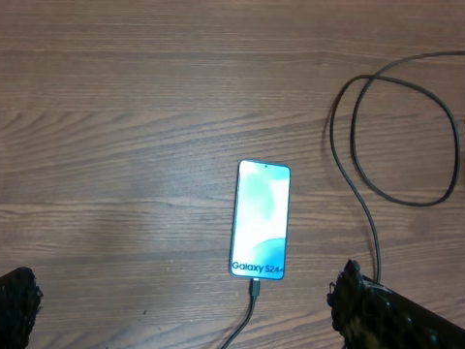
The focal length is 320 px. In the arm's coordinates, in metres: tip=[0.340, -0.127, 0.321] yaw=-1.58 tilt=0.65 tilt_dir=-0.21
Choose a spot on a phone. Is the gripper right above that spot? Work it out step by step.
Phone: pixel (263, 190)
Going straight down, the gripper lands at: (151, 243)
Offset right in the picture ≈ 0.151 m
Offset up in the picture ≈ 0.074 m
Picture right, in the arm's axes = (cos(yaw), sin(yaw)) = (cos(-1.58), sin(-1.58)) = (-0.009, -1.000)
Picture up, in the arm's axes = (-sin(yaw), cos(yaw)) = (1.000, -0.009)
Move = offset right × picture right + offset up × picture up = 0.151 × (-0.009, -1.000) + 0.074 × (1.000, -0.009) = (0.073, -0.152) m
Target = tip + move = (0.340, -0.127) + (0.073, -0.152) = (0.413, -0.279) m
Distance to move = √(0.073² + (-0.152)²) = 0.169 m
Lined up (within 0.02 m)? 0.169 ≥ 0.02, so no
